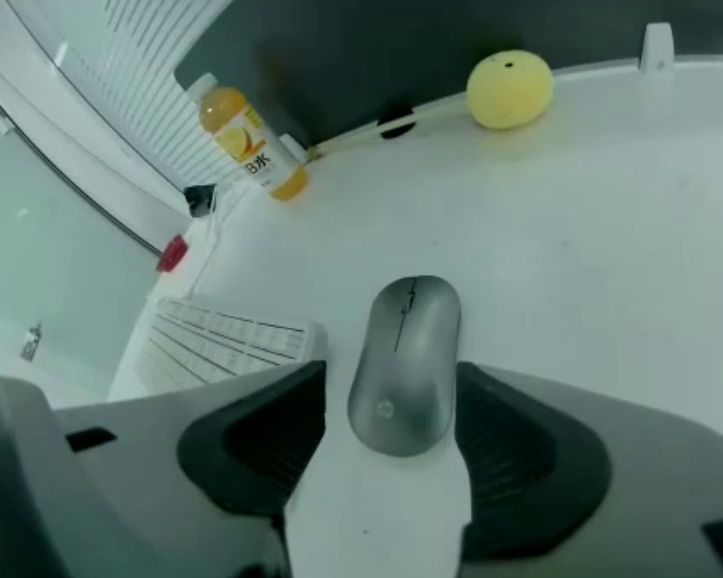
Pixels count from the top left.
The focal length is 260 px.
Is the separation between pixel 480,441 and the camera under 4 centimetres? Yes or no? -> no
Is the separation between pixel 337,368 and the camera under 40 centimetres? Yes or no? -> yes
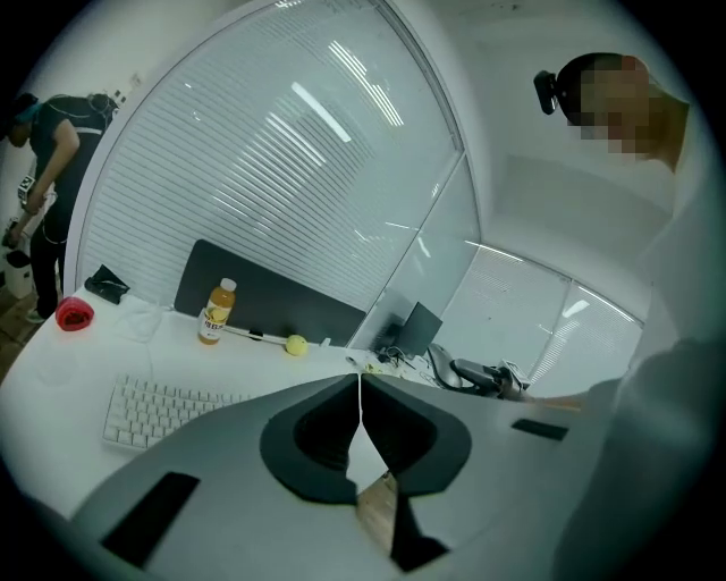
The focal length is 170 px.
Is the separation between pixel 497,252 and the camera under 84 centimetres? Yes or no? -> no
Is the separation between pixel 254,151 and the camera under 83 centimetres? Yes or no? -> yes
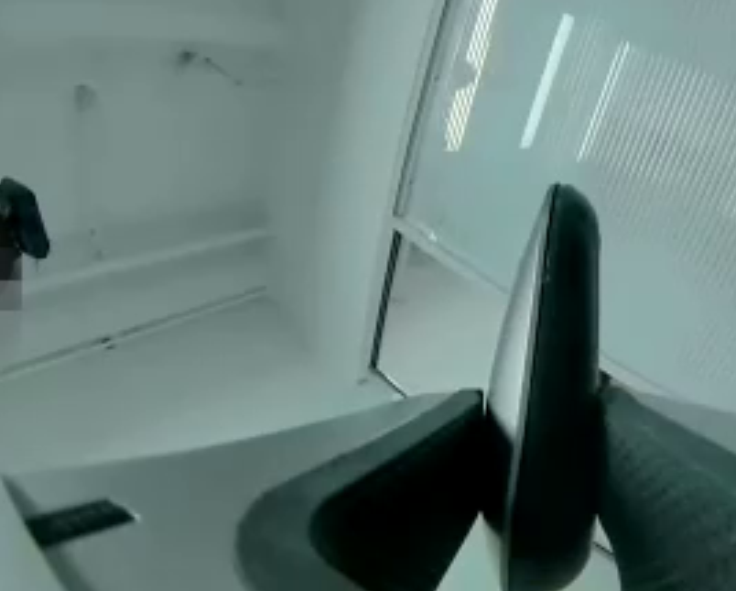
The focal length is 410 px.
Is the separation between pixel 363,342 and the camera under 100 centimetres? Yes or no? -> no
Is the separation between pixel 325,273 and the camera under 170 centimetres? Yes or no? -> no
